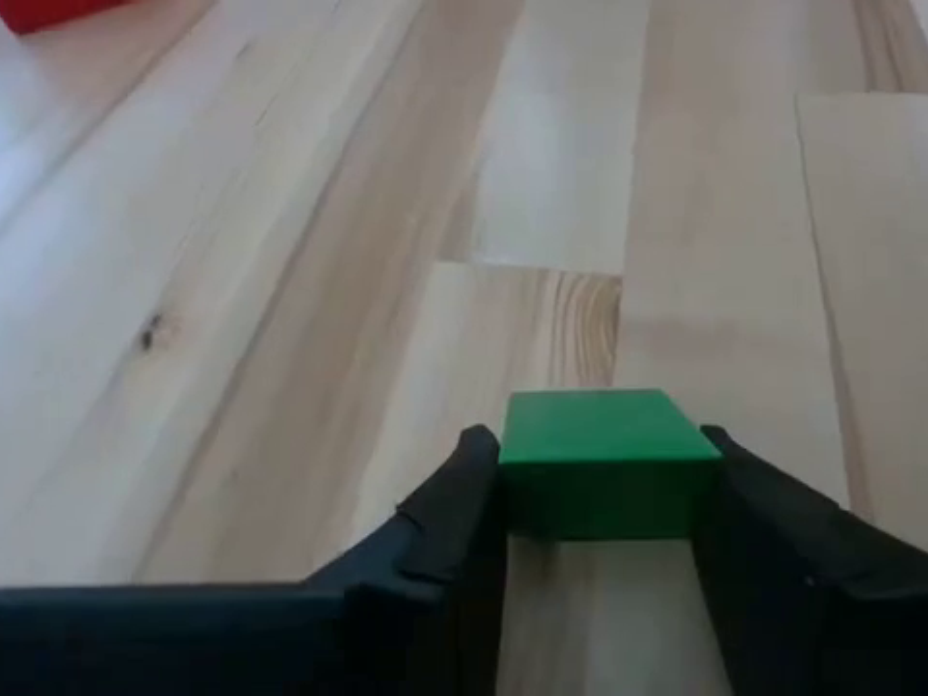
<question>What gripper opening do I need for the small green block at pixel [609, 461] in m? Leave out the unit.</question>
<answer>0.031</answer>
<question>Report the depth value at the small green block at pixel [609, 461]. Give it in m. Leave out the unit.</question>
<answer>0.086</answer>
